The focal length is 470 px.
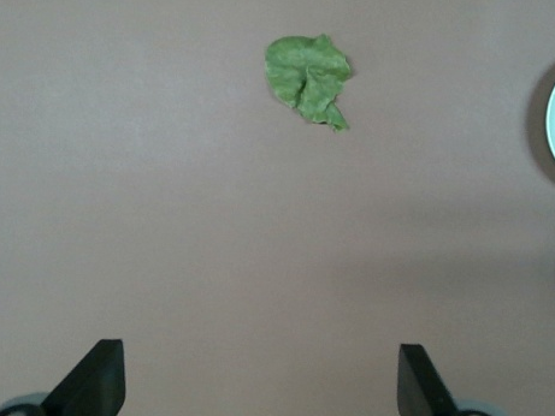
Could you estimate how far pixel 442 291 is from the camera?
633 millimetres

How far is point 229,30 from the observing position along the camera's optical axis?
1.983 feet

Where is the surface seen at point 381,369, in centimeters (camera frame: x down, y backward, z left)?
(22.3, -64.7, -14.3)

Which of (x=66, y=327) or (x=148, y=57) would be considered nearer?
(x=148, y=57)

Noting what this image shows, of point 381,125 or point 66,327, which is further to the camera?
point 66,327

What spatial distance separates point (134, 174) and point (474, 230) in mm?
464

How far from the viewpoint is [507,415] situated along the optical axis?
0.65 meters

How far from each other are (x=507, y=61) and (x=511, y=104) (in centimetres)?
5.5

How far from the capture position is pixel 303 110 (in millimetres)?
603

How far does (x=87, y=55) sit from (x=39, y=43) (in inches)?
2.60

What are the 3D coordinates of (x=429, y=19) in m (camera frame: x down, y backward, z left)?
(-0.247, -0.593, -0.199)

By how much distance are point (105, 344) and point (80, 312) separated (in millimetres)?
557

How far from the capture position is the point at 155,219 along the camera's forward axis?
2.085 ft

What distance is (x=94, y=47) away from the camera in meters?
0.61

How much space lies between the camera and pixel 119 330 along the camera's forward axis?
0.66 meters

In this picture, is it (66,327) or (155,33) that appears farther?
(66,327)

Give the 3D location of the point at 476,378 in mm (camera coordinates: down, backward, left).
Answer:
(236, -644, -276)

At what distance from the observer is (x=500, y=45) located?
594 mm

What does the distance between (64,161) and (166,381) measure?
1.092 ft

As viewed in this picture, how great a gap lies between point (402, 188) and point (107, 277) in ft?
1.37

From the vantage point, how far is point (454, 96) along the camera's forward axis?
60.3cm
